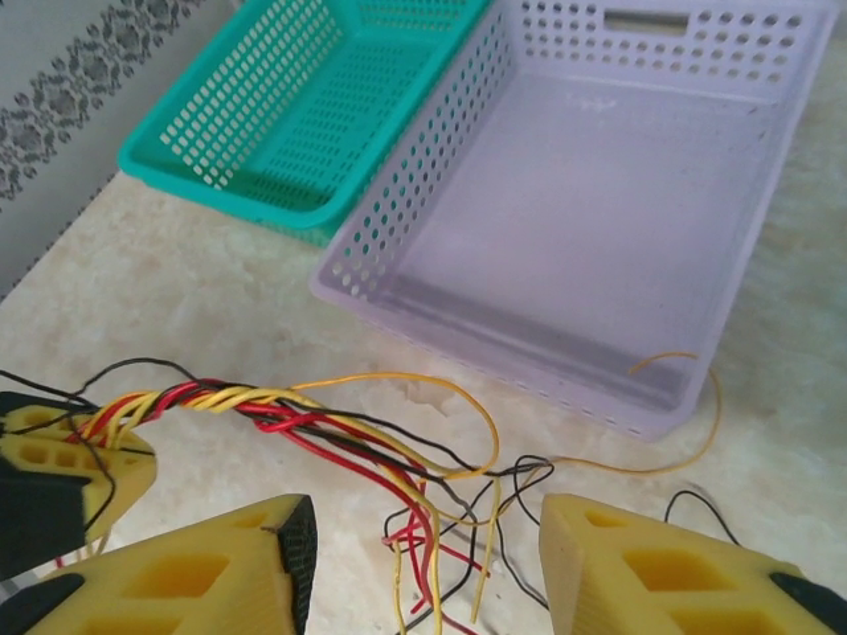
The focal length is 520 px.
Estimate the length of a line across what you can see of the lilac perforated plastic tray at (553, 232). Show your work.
True size: about 25.1 cm
Opposite edges: (424, 106), (758, 228)
Size in the image = sqrt((758 - 424)^2 + (228 - 106)^2) = 356 px
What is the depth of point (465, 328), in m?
0.406
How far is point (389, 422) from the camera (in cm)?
38.8
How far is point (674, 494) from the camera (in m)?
0.316
